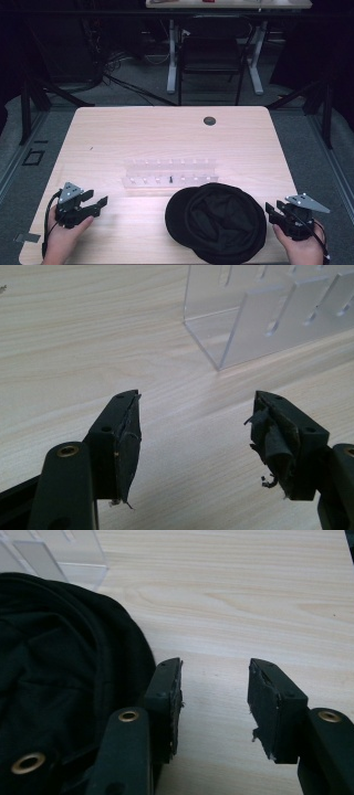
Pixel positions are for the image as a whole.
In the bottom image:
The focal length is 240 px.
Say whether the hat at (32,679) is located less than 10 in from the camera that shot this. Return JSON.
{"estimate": true}

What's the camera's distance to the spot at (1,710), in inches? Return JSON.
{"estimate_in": 4.9}

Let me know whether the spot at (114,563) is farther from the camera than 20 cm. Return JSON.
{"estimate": true}

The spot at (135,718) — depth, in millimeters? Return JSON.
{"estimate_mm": 70}

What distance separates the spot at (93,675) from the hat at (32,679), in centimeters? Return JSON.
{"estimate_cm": 3.1}

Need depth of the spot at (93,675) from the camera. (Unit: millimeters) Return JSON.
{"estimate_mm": 146}

